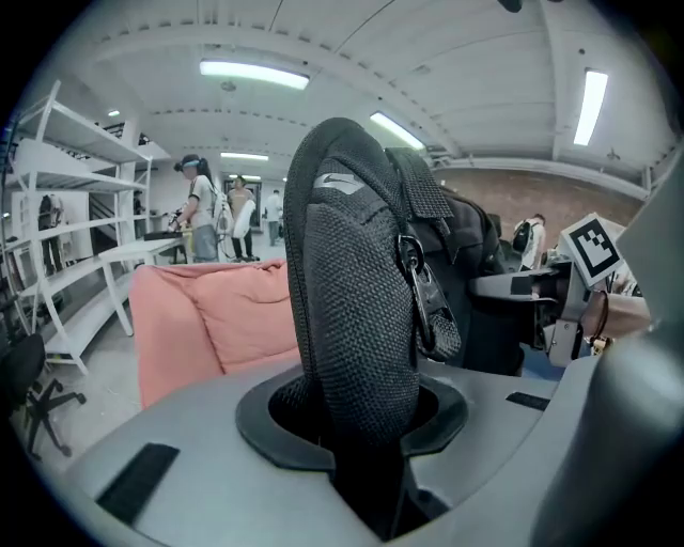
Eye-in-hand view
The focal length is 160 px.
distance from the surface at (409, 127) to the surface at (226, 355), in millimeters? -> 3784 millimeters
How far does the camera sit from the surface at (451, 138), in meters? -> 2.295 meters
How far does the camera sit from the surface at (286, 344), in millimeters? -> 358 millimeters
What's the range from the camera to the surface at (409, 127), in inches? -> 89.6 inches
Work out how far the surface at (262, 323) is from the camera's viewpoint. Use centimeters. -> 33.8 centimeters
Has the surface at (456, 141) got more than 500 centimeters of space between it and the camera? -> Nope
